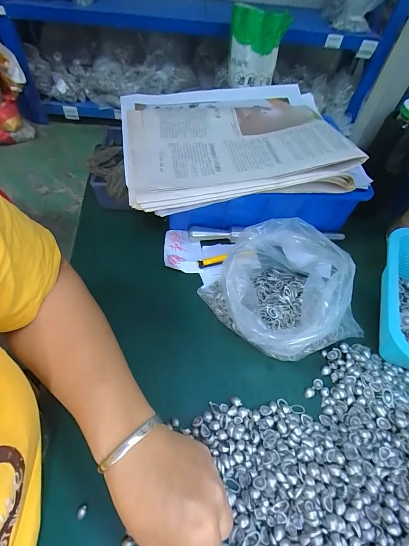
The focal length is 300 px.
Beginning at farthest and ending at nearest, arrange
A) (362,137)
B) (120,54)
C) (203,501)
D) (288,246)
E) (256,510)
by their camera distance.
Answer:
(120,54)
(362,137)
(288,246)
(256,510)
(203,501)

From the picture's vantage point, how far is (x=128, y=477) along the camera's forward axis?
8.25 inches

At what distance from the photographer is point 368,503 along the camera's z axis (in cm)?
26.4

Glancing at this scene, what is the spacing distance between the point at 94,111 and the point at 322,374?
2611 millimetres

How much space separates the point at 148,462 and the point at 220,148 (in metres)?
0.367

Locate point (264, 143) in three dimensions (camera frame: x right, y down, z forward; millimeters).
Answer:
(81, -175, 402)

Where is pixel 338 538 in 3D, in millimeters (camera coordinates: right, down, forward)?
(112, 220, 247)

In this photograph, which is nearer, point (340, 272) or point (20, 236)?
point (20, 236)

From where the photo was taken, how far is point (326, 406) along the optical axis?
0.325m

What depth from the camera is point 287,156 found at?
0.370 metres

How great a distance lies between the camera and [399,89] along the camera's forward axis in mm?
392

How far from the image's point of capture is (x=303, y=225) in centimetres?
34.9

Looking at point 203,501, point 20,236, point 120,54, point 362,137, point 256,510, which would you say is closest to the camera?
point 203,501

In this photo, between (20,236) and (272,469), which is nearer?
(20,236)

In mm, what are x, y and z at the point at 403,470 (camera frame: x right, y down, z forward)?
(183, 182, 274)

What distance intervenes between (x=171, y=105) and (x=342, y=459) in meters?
0.513

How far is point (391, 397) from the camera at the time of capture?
1.002ft

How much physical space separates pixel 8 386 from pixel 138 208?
22.1 cm

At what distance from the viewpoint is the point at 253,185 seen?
356 millimetres

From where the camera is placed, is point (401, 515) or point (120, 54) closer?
point (401, 515)

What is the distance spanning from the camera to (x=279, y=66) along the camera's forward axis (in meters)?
1.827

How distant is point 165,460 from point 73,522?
0.115 metres

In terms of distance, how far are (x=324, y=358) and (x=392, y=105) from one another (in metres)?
0.356
